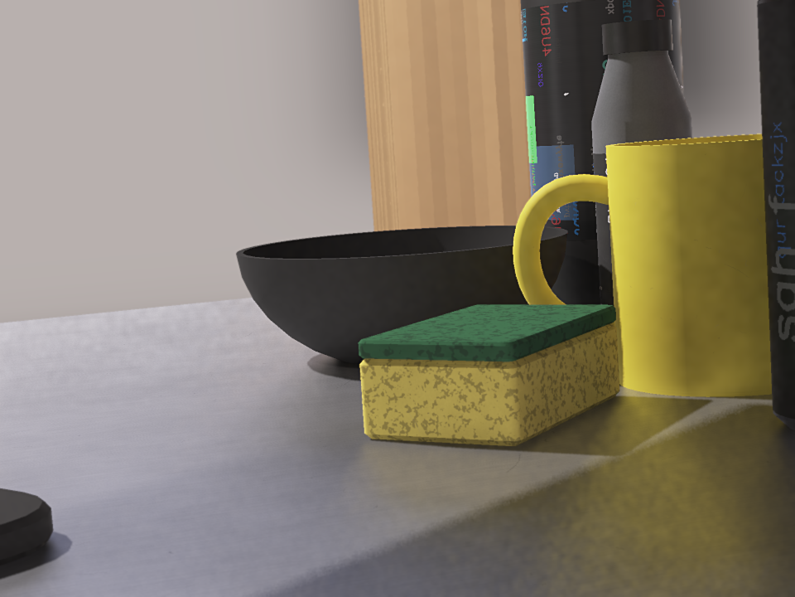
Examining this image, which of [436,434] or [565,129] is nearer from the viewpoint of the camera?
[436,434]

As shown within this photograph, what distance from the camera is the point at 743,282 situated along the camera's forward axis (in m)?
0.531

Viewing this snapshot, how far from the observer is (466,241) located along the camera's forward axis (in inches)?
29.13

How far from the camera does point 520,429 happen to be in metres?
0.478

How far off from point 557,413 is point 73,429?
6.91 inches

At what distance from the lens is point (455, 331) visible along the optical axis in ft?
1.662

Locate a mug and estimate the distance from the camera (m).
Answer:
[675, 262], 0.537 m

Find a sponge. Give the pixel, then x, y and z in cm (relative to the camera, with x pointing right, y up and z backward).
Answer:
[489, 373], at (2.8, -2.3, -47.8)

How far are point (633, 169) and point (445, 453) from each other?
134mm

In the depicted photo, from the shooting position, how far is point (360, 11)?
310.0 centimetres

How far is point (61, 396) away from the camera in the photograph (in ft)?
2.062

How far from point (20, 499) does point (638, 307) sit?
9.40 inches

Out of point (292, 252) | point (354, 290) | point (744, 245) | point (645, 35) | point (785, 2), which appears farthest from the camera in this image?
point (292, 252)

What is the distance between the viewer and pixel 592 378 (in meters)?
0.527

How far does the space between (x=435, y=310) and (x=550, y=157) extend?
15.0 centimetres

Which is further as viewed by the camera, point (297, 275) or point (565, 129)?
point (565, 129)

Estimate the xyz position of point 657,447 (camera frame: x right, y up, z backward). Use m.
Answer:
(0.078, -0.044, -0.465)

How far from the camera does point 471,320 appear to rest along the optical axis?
0.530 metres

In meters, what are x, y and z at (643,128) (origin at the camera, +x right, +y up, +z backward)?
(0.104, 0.072, -0.661)
